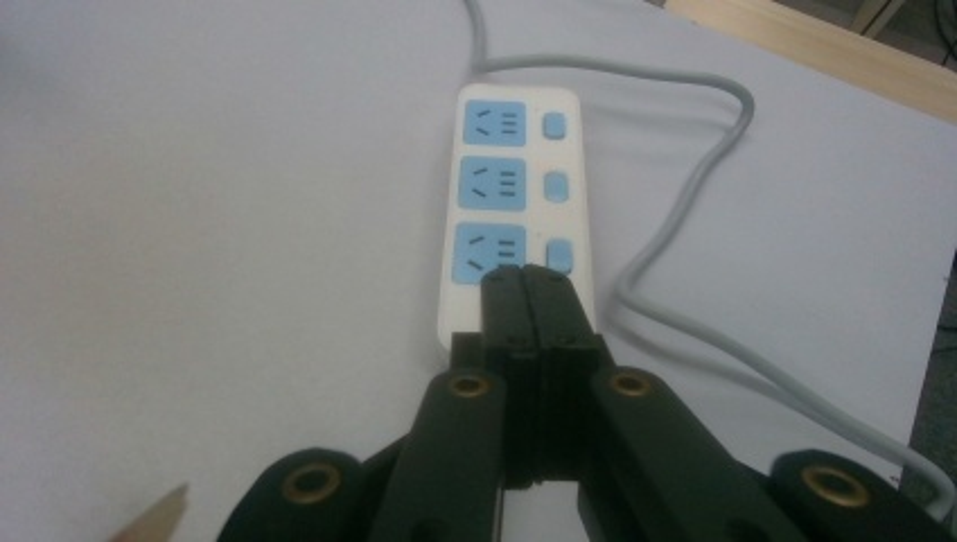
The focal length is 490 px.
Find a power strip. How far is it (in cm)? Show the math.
Position in the image: (515, 222)
Opposite edges: (447, 217), (584, 209)
Apparent size = √((584 - 447)² + (217 - 209)²) = 137 px
True size ≈ 6.9 cm
Depth = focal length · true size / apparent size = 490 · 6.9 / 137 = 24.7 cm
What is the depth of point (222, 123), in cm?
30.4
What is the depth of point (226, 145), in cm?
29.6
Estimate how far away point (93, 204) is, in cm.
27.4
